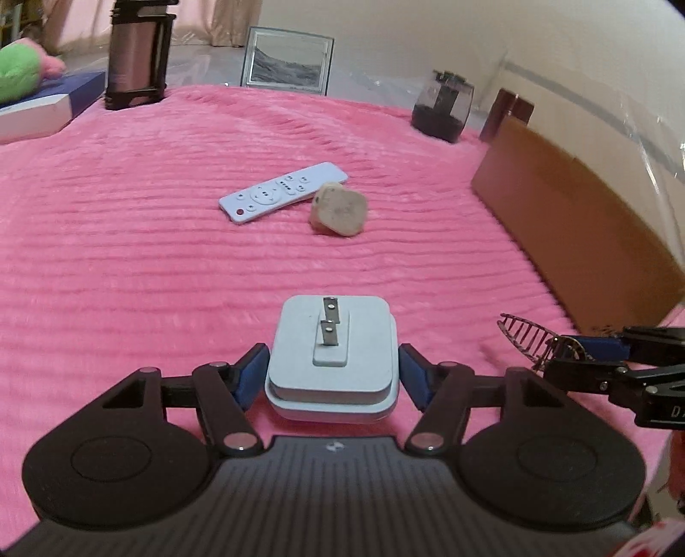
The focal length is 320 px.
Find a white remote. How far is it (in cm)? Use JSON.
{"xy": [284, 197], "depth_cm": 30.9}
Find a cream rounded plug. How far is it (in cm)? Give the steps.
Pixel: (341, 209)
Opposite edges: (311, 205), (367, 214)
Apparent size = √((367 − 311)² + (214 − 205)²) = 57 px
Actual size ≈ 5.5 cm
Distance = focal length × actual size / apparent size = 320 × 5.5 / 57 = 30.9 cm
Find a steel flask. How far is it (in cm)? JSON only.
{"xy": [137, 55], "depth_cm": 40.6}
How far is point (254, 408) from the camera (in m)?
0.158
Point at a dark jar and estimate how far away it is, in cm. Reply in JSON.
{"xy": [442, 107], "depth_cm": 62.2}
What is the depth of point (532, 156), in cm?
33.3
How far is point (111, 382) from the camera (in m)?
0.144
